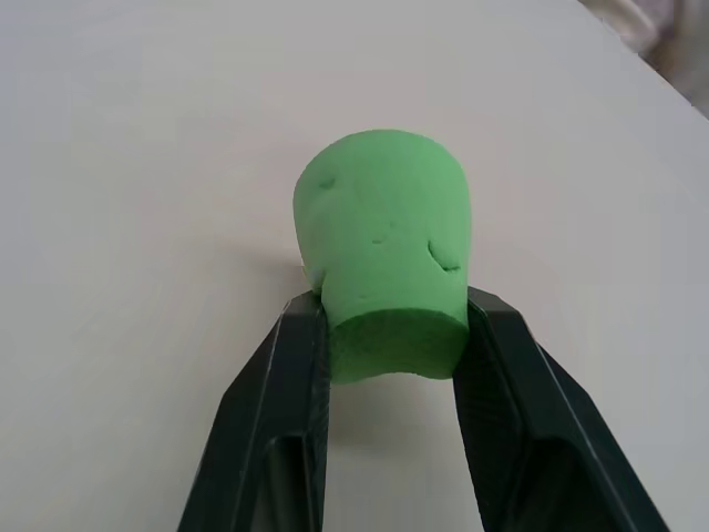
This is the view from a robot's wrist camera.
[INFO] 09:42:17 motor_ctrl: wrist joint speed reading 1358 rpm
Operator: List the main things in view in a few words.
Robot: green rounded block, black gripper jaws, white surface
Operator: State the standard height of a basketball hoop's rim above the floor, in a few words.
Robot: 10 feet (about 3.05 metres)
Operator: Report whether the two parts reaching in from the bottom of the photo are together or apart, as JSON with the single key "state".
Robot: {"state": "apart"}
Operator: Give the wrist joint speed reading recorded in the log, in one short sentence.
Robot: The wrist joint speed reading was 1358 rpm.
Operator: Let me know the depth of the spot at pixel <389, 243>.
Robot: 7.9 cm
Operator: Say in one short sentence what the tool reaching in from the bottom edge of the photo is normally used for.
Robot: It is used for gripping and picking up objects.
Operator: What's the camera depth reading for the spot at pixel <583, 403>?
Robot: 6.2 cm
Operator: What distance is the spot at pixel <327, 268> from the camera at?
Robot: 8.4 cm
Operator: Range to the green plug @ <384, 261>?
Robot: 7.7 cm
